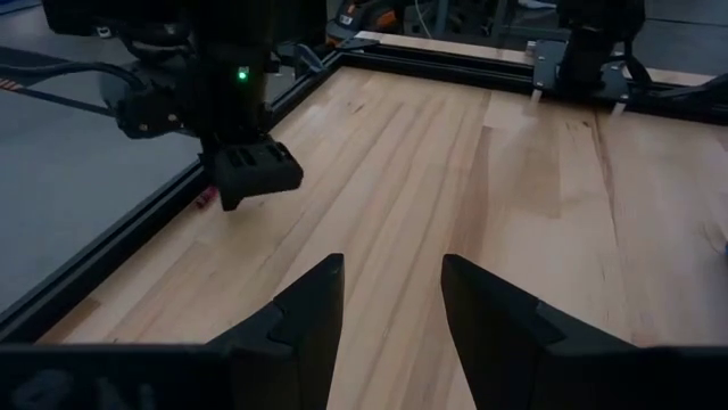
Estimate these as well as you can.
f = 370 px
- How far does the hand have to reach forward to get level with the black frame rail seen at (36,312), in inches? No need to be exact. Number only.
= 4
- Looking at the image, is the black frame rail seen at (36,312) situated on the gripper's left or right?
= left
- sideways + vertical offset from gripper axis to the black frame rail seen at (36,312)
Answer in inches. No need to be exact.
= 9 to the left, 4 down
